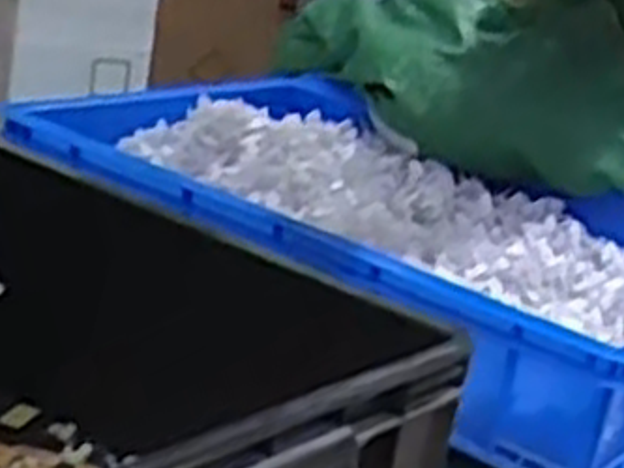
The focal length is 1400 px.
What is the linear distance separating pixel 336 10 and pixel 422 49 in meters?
0.29

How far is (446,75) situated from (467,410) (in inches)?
16.29

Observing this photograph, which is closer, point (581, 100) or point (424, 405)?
point (424, 405)

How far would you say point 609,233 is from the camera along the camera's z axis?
1.32m

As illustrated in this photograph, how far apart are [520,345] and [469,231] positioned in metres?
0.28

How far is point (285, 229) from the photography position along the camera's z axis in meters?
1.05

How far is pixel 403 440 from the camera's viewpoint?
70.7cm

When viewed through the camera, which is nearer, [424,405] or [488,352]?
[424,405]

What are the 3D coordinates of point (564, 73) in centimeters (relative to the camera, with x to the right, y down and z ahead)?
(25.4, -16.1, 138.9)

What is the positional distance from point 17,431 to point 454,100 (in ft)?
1.77

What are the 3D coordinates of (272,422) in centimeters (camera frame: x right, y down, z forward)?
(-1.6, 8.0, 59.7)

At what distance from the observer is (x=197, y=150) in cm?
123.6

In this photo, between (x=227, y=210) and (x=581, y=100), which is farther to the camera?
(x=581, y=100)

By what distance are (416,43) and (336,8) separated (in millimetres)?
292

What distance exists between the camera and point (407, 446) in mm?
713

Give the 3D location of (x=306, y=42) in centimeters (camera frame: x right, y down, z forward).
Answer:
(-0.6, -22.0, 161.1)

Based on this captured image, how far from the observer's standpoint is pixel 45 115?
3.987 ft

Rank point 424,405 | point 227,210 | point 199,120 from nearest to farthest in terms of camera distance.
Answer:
1. point 424,405
2. point 227,210
3. point 199,120

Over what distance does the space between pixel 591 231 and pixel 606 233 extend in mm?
15

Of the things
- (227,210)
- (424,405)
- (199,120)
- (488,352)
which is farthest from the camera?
(199,120)

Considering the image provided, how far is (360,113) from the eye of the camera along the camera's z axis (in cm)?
144.4

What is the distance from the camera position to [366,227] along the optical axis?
3.785 ft

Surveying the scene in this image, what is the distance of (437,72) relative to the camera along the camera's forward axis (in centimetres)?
130.0
